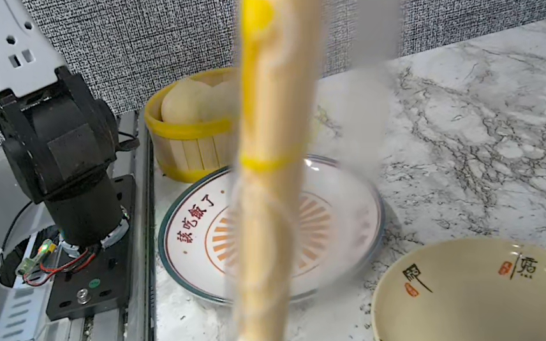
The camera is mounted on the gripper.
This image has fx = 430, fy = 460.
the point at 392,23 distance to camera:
748 mm
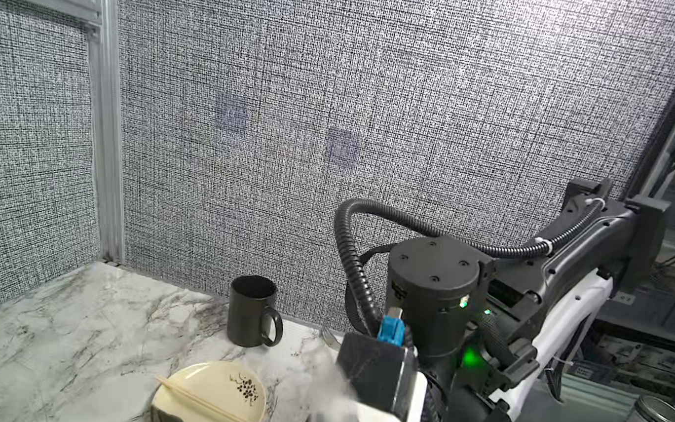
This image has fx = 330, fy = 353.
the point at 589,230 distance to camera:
345 mm
